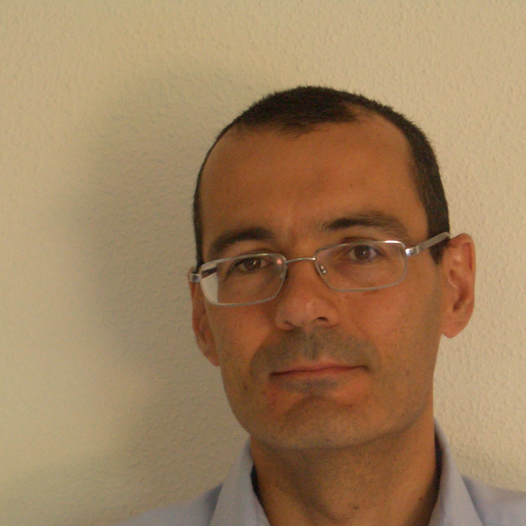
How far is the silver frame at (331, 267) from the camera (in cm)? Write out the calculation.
Edge pixels: (188, 271), (450, 238)
Actual size ≈ 16.3 cm
Apparent size = √((450 - 188)² + (271 - 238)²) = 264 px
Focal length ≈ 1840 px
Depth = focal length · actual size / apparent size = 1840 · 16.3 / 264 = 113.6 cm
